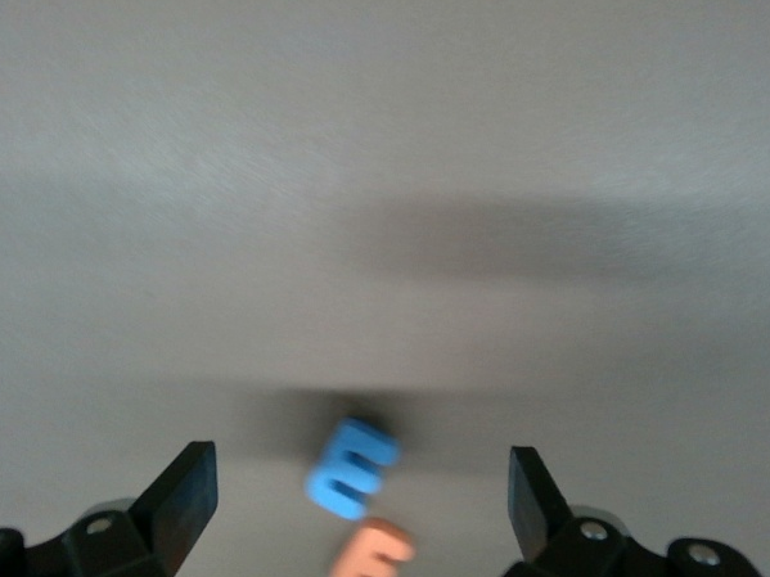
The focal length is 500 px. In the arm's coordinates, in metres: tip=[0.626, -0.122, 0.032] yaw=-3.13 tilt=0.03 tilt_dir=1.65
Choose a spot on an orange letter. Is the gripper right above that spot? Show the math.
Orange letter: at (378, 545)
Where the gripper would land: (368, 432)
Offset right in the image ≈ 0.002 m
Offset up in the image ≈ -0.049 m
Image right, in the arm's axes = (cos(yaw), sin(yaw)) = (cos(-3.13), sin(-3.13)) = (-1.000, -0.012)
Image up, in the arm's axes = (-sin(yaw), cos(yaw)) = (0.012, -1.000)
Move = offset right · image right + offset up · image up = 0.002 · (-1.000, -0.012) + (-0.049) · (0.012, -1.000) = (-0.003, 0.049) m
Goal = tip + move = (0.626, -0.122) + (-0.003, 0.049) = (0.623, -0.073) m
Distance to move = √((-0.003)² + 0.049²) = 0.049 m
Lined up (within 0.02 m)? 0.049 ≥ 0.02, so no
